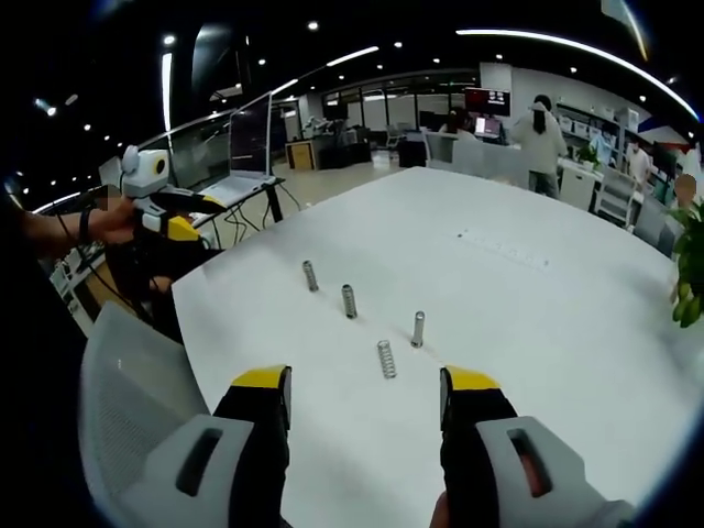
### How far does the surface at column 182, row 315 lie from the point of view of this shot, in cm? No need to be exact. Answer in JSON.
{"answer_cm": 38}

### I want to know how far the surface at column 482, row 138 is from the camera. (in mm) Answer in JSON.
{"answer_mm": 2498}

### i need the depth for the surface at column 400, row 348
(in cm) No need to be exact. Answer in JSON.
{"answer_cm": 29}

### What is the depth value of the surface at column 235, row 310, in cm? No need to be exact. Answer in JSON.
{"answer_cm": 38}

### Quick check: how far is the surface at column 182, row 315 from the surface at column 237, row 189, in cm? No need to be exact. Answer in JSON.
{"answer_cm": 36}

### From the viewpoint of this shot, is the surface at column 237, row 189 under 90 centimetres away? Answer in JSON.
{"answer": true}

